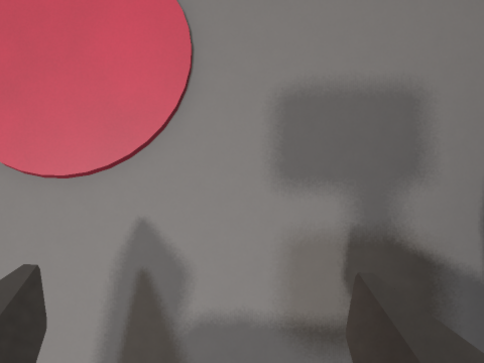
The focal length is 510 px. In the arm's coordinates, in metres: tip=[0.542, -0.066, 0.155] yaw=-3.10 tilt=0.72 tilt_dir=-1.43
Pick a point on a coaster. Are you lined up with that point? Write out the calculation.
Coaster: at (70, 81)
Going straight down, the gripper lands at: (211, 309)
Gap right in the image ≈ -0.055 m
Gap up in the image ≈ 0.085 m
Image right, in the arm's axes = (cos(yaw), sin(yaw)) = (cos(-3.10), sin(-3.10)) = (-0.999, -0.042)
Image up, in the arm's axes = (-sin(yaw), cos(yaw)) = (0.042, -0.999)
Move = gap right × image right + gap up × image up = -0.055 × (-0.999, -0.042) + 0.085 × (0.042, -0.999) = (0.059, -0.083) m
New position = tip + move = (0.542, -0.066) + (0.059, -0.083) = (0.601, -0.149) m
Length of the move = √(0.059² + (-0.083)²) = 0.102 m
Lined up (within 0.02 m)? 0.102 ≥ 0.02, so no
